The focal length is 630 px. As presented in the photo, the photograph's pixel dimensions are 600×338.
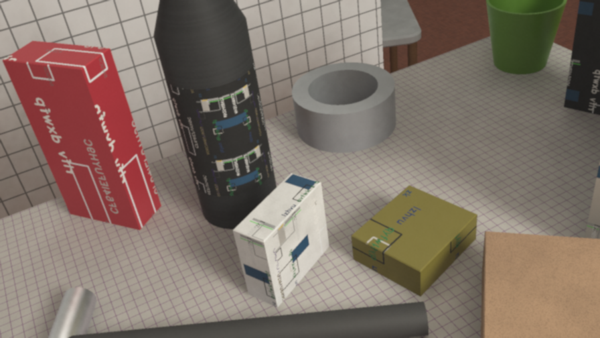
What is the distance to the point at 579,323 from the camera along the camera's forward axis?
0.408 metres

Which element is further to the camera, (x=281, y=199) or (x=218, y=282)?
(x=218, y=282)

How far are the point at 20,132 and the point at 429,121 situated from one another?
645 mm

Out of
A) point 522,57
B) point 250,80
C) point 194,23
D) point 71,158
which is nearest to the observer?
point 194,23

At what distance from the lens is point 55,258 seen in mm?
590

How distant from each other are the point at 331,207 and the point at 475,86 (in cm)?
26.3

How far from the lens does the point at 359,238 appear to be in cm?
51.9

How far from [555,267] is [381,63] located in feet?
2.778

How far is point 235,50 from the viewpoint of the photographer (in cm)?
49.8

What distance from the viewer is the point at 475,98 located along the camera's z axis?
0.724 m

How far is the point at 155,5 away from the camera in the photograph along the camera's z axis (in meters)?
0.984

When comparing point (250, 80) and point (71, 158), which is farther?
point (71, 158)

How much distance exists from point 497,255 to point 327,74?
32.4cm

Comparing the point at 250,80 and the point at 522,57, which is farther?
the point at 522,57

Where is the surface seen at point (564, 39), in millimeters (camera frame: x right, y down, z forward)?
(1102, -539, 2631)

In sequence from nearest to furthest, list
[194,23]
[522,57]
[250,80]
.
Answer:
[194,23]
[250,80]
[522,57]

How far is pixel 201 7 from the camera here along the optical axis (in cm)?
47.6

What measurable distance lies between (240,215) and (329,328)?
163mm

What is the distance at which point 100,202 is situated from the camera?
1.988ft

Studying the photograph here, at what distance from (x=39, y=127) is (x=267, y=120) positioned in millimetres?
259

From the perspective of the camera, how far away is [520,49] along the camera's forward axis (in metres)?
0.729

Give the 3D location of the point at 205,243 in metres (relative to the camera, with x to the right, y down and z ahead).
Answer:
(-0.086, 0.069, 0.581)

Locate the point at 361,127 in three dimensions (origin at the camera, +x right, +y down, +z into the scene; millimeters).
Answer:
(63, -43, 652)
